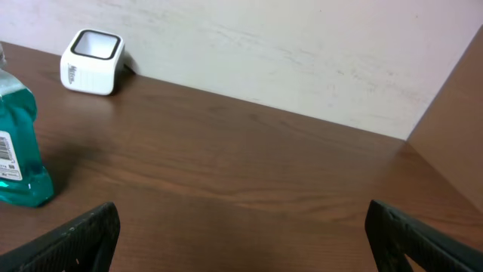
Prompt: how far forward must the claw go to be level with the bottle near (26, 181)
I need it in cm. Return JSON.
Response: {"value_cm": 11.2}

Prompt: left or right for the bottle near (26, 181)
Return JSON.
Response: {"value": "left"}

